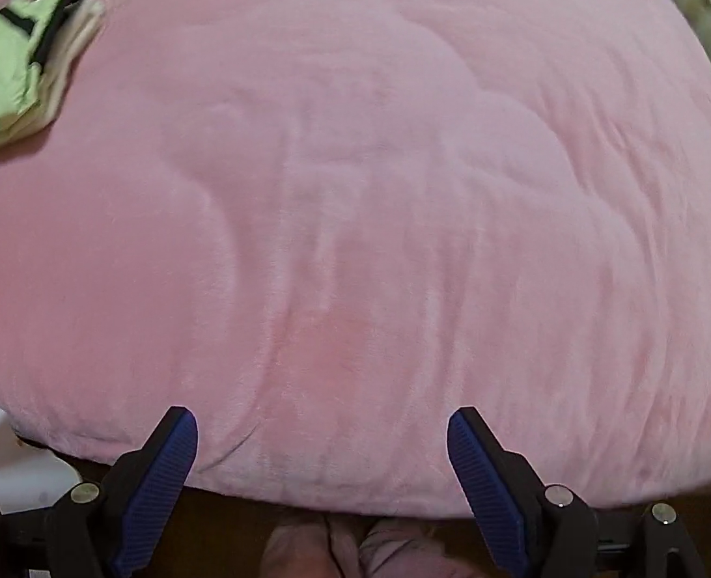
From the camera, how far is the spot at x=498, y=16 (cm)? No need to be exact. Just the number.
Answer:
43
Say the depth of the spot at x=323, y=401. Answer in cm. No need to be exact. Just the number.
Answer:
31
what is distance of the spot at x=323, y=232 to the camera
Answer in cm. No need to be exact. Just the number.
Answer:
34
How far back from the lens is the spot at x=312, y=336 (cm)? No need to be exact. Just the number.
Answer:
32
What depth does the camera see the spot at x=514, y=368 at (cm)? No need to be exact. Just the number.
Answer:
31
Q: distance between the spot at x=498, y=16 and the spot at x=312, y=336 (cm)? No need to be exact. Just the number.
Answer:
48
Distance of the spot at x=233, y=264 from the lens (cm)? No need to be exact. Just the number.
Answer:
33
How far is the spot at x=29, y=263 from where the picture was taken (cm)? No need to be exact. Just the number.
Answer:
33
